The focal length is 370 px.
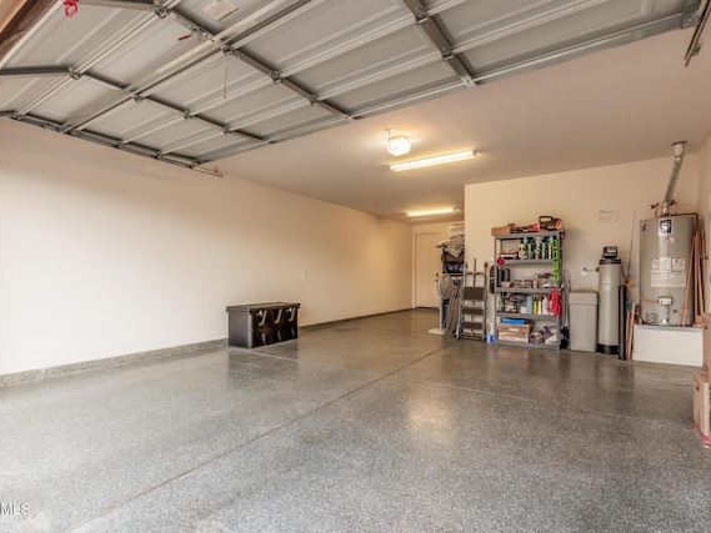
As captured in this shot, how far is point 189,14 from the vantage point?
2256 millimetres

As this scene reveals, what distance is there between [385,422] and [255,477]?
1.17 m

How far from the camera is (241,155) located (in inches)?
210

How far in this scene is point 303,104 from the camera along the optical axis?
11.4 ft

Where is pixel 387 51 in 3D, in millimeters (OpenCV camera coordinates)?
(235, -1583, 2713)

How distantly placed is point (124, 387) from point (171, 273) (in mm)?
2017

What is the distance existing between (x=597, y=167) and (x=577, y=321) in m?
2.53

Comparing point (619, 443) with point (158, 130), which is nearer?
point (619, 443)

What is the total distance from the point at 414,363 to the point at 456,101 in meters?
3.22

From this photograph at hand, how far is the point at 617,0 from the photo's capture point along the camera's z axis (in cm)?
228

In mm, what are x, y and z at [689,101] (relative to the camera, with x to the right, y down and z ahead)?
(3329, -1650, 3807)

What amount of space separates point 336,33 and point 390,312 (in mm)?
9248

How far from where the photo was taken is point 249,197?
6749 millimetres

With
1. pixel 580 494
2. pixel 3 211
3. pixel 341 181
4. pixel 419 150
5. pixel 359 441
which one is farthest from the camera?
pixel 341 181

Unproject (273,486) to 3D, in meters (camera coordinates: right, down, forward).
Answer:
(-0.47, 1.25, 2.07)

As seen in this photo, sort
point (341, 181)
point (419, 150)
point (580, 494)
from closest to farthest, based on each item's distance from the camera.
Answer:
1. point (580, 494)
2. point (419, 150)
3. point (341, 181)

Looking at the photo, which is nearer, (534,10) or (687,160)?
(534,10)

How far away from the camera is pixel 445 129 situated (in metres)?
4.43

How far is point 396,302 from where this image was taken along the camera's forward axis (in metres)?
11.6

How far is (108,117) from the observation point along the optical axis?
12.4ft

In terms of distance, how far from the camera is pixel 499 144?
16.2ft

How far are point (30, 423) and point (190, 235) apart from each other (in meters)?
3.34

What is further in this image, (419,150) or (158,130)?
(419,150)
